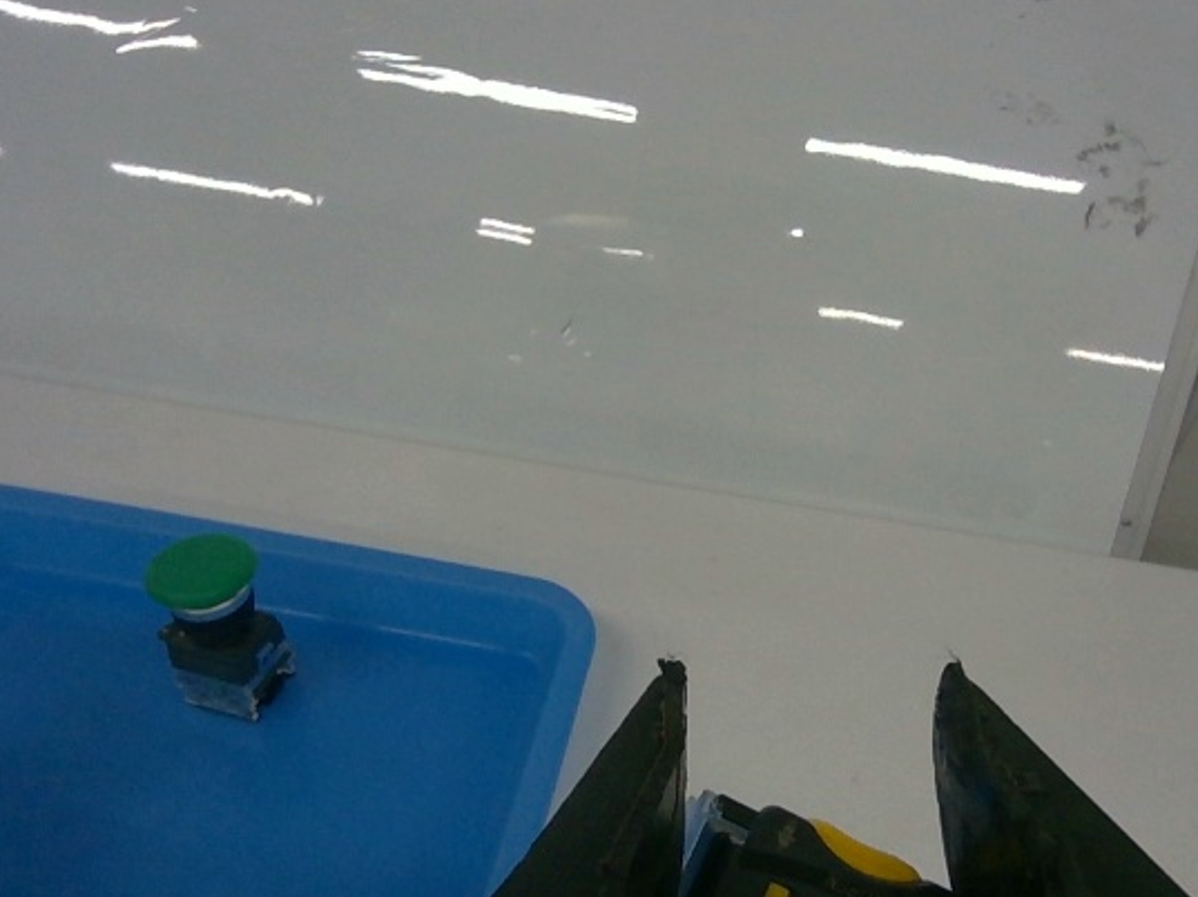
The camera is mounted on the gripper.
In a depth visualization where nearer surfaces are drawn brighter, which would appear brighter, the yellow-capped push-button switch or the green button near (201,572)?
a. the yellow-capped push-button switch
b. the green button
a
Suppose the green button near (201,572) is to be moved into the yellow-capped push-button switch's column of the photo. Is the needed shift toward the left?
a. yes
b. no
b
Which one, the green button near (201,572) or the yellow-capped push-button switch, is not the rightmost of the two?
a. the yellow-capped push-button switch
b. the green button
b
Could the gripper sweep through the whole right half of the photo and hit the shallow blue plastic tray near (201,862)?
a. no
b. yes
a
